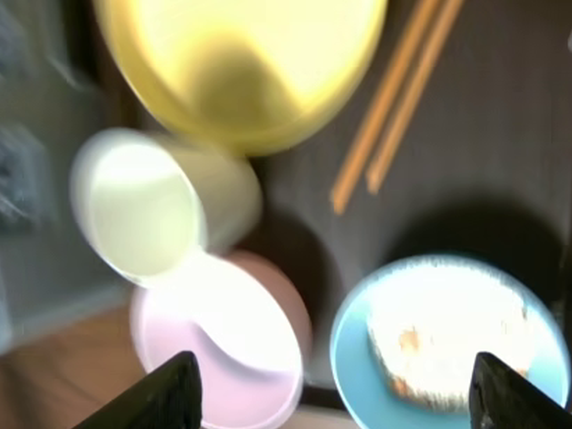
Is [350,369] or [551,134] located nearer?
[551,134]

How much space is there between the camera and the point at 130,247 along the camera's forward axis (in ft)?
0.85

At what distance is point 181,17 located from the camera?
0.31 m

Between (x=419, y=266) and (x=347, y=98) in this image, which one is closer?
(x=419, y=266)

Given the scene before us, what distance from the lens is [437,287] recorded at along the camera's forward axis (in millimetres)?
262

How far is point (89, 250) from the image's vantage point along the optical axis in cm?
33.4

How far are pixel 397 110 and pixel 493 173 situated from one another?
6.5cm

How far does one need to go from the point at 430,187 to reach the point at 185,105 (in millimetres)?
169

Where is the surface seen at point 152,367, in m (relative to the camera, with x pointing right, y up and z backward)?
(-0.096, -0.111, -0.335)

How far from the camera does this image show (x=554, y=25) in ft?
0.71

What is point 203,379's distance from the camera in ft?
1.08

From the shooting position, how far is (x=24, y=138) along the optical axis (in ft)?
0.97

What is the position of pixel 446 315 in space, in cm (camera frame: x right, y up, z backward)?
(9.7, -6.1, -26.3)

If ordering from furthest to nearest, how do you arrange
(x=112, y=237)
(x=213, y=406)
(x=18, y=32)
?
(x=213, y=406) > (x=18, y=32) > (x=112, y=237)

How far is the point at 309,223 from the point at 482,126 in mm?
121

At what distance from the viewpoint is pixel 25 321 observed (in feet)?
0.98

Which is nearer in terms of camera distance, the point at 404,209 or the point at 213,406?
the point at 404,209

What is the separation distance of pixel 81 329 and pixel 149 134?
0.19m

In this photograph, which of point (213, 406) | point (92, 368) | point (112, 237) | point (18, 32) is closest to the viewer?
point (112, 237)

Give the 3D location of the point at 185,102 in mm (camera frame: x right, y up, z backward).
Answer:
(-66, 74, -311)

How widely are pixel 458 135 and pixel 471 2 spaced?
70 mm

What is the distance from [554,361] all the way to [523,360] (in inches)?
0.82

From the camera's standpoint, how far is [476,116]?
240mm
